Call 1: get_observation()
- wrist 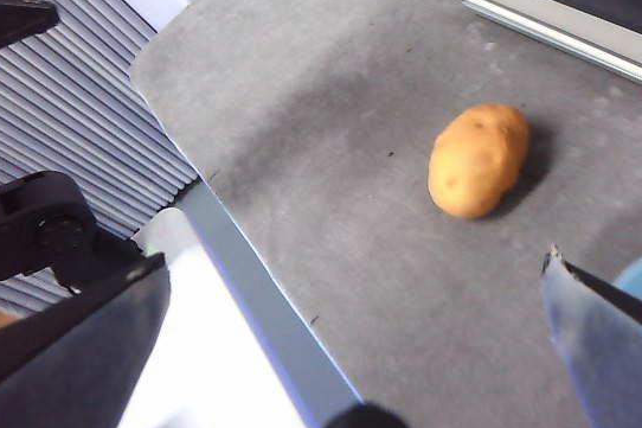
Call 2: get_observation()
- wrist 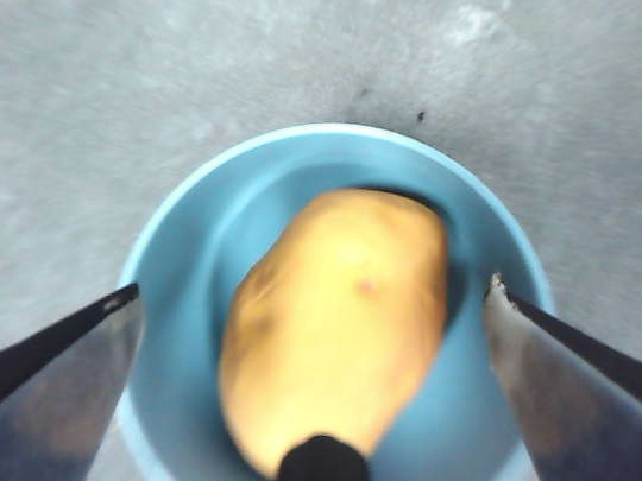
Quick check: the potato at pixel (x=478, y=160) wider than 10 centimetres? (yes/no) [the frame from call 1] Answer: no
